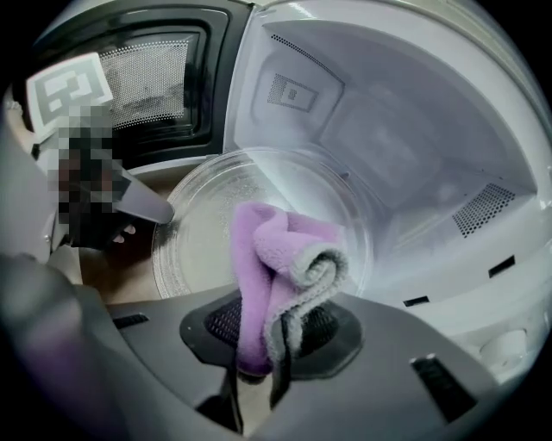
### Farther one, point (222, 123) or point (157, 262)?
Point (222, 123).

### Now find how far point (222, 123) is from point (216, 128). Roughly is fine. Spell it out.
One centimetre.

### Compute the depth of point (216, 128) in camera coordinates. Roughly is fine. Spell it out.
Seventeen centimetres.

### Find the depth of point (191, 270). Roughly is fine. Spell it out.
Twelve centimetres.

